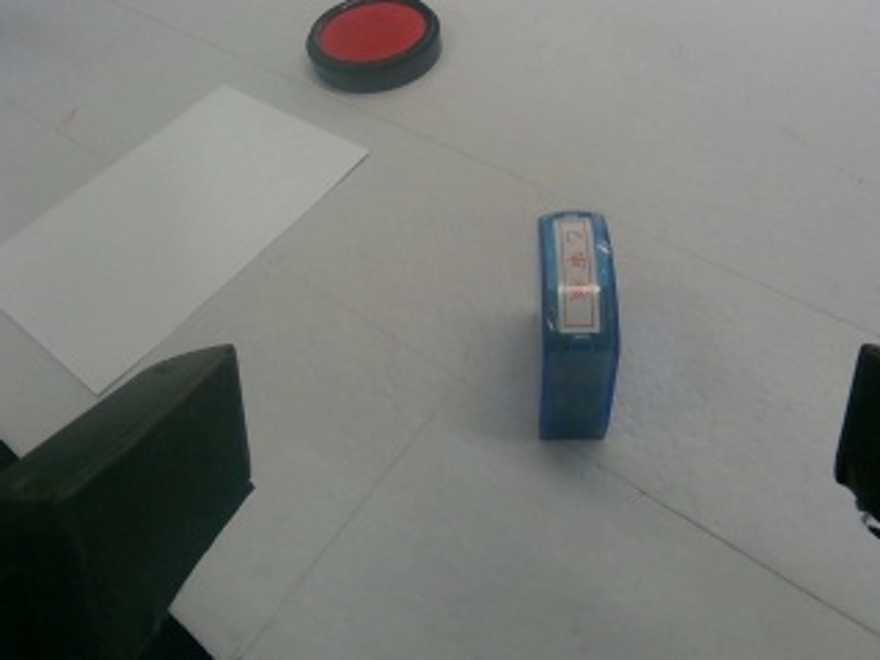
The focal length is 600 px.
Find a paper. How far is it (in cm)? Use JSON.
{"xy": [116, 265], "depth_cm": 24.9}
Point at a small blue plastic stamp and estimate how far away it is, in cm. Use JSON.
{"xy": [578, 292], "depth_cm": 15.1}
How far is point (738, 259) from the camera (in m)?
0.224
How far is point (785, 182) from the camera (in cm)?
24.2
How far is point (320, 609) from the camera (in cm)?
17.1
